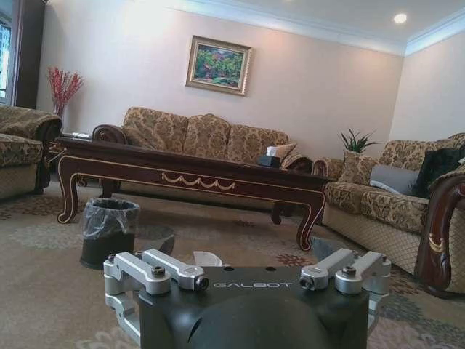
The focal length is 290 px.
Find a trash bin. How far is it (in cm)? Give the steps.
Position in the image: (110, 219)
Endpoints: (82, 230), (133, 238)
Apparent span = √((133 - 82)² + (238 - 230)²) = 52 px
True span ≈ 21.0 cm
Depth = focal length × true span / apparent span = 290 × 21.0 / 52 = 117.1 cm
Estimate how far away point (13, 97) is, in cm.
311.7
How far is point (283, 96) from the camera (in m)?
3.856
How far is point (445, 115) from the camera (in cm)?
321.6
